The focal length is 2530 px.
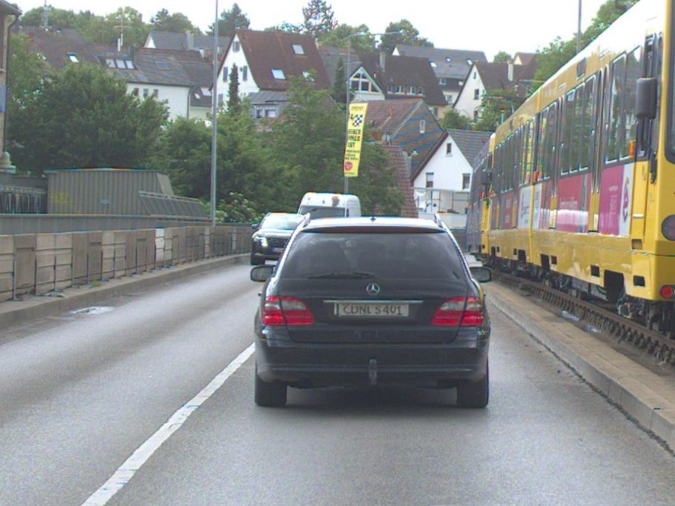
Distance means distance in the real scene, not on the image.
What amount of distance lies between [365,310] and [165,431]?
1643mm

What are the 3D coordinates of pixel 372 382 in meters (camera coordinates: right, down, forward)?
(0.24, 0.91, 17.95)

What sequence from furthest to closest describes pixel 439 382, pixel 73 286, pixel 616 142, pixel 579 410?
pixel 73 286 → pixel 616 142 → pixel 579 410 → pixel 439 382

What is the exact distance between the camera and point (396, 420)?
18992 mm

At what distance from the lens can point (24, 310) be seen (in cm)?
3257

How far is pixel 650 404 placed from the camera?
63.1 ft

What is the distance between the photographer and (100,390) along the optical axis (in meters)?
21.5

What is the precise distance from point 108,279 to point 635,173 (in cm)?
1764

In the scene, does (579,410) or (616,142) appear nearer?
(579,410)

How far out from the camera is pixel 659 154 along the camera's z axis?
24487 mm

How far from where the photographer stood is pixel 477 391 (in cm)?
1854

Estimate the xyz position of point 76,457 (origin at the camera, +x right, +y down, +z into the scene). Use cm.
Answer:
(-162, 126, 1578)

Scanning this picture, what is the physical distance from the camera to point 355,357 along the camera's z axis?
59.0 feet

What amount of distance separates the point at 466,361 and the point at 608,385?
487 centimetres

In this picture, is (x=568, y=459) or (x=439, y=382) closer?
(x=568, y=459)

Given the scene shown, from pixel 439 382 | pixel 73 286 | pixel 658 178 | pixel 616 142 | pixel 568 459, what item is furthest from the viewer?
pixel 73 286

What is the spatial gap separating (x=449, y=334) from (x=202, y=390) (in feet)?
13.9

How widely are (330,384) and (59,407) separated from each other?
270 cm

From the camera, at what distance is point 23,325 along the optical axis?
30.7m

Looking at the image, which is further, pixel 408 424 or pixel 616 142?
pixel 616 142

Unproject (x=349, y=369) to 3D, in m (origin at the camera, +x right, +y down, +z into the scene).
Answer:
(0.08, 0.82, 17.94)

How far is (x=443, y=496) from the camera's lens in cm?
1381

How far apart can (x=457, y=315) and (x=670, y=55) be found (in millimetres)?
7097
